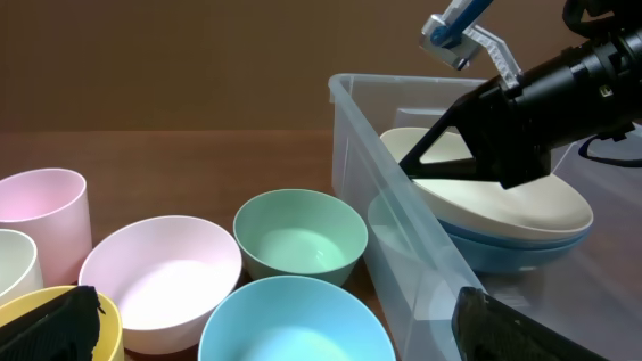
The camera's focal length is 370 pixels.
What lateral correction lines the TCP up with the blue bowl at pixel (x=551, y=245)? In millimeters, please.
Right 217 millimetres
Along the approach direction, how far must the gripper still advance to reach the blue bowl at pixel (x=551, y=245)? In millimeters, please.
165 millimetres
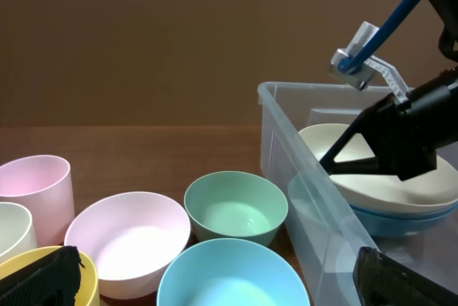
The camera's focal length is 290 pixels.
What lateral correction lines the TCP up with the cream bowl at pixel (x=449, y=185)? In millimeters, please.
Right 283 millimetres
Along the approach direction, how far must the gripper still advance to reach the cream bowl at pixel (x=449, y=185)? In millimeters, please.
228 millimetres
